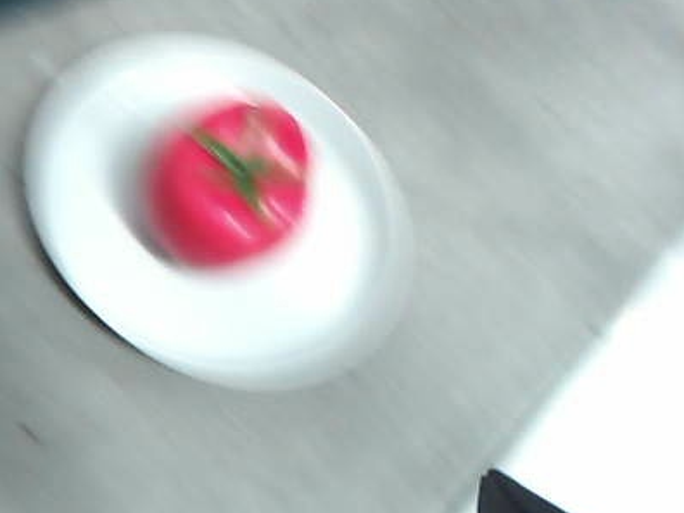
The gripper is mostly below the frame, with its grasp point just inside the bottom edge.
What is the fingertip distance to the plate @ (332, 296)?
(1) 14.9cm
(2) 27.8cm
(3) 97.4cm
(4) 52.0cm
(2)
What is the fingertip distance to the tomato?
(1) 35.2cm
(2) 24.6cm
(2)
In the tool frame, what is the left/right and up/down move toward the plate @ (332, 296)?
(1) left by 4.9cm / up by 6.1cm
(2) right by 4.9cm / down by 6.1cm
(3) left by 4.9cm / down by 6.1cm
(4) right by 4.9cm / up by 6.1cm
(2)
